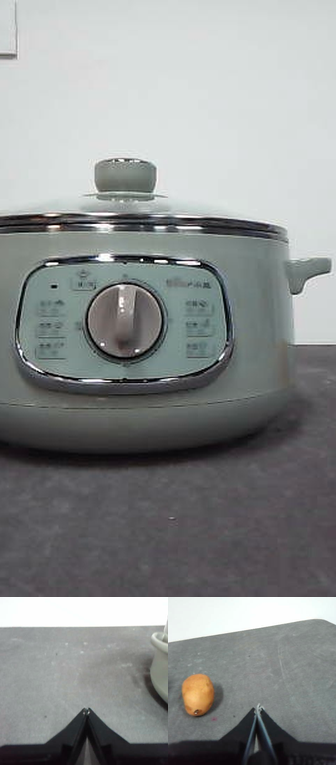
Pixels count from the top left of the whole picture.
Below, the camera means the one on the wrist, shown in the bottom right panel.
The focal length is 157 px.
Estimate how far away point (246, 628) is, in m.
0.725
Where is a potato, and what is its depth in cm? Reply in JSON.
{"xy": [198, 694], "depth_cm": 28.2}
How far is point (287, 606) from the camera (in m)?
0.693
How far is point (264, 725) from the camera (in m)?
0.096
